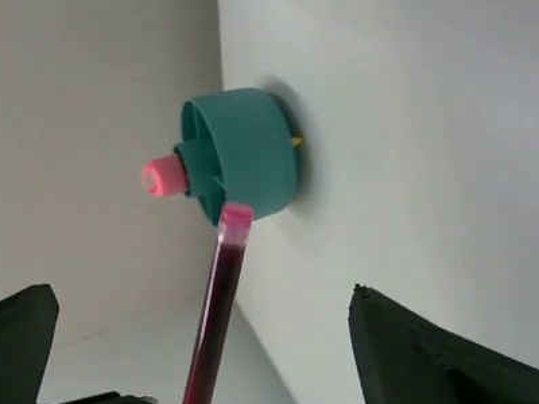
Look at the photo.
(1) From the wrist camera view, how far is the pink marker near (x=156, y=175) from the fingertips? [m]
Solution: 0.42
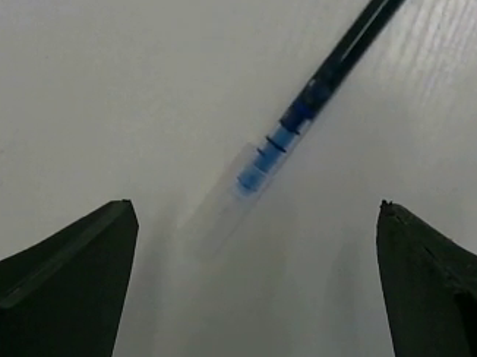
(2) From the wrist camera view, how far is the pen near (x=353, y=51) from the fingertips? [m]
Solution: 0.08
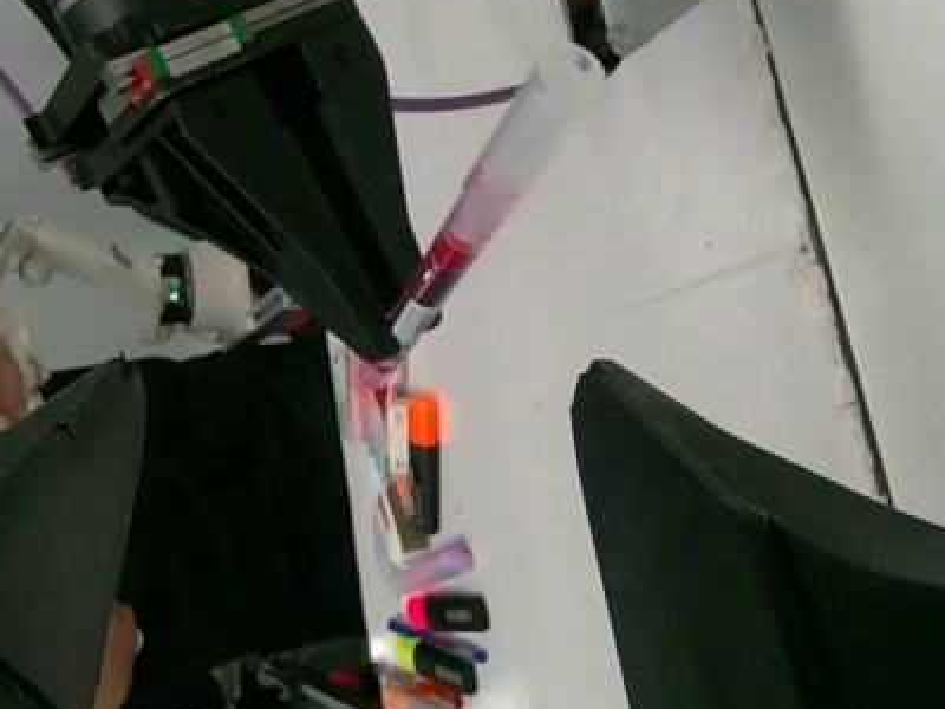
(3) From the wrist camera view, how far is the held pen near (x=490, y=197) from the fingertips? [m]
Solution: 0.04
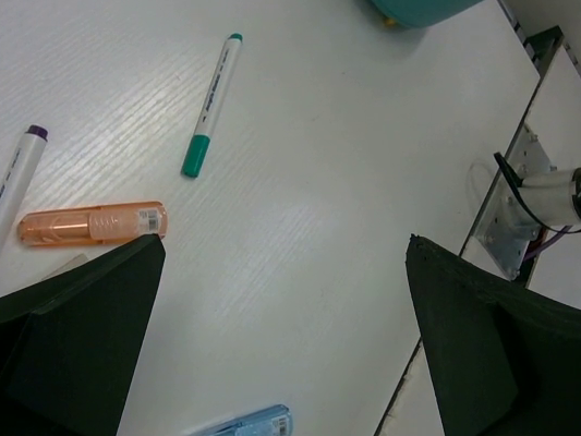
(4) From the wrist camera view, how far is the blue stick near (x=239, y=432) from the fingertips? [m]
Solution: 0.22
